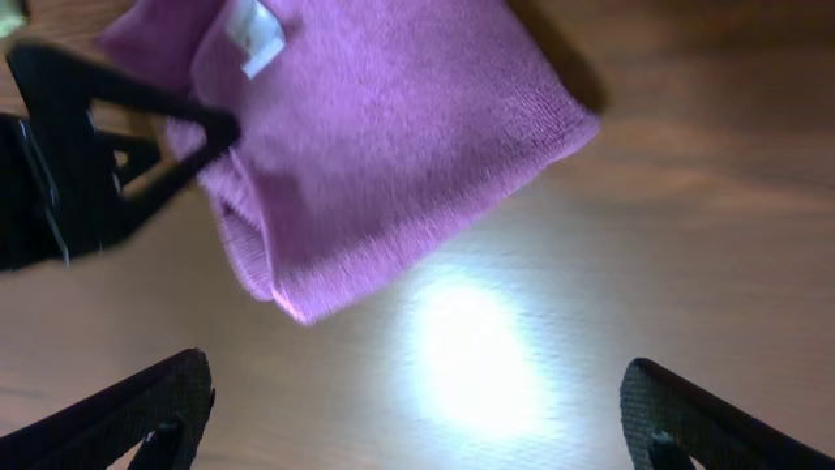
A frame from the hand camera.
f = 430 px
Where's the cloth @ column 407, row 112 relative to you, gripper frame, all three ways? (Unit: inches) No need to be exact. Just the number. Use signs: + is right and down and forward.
0, -2, 4
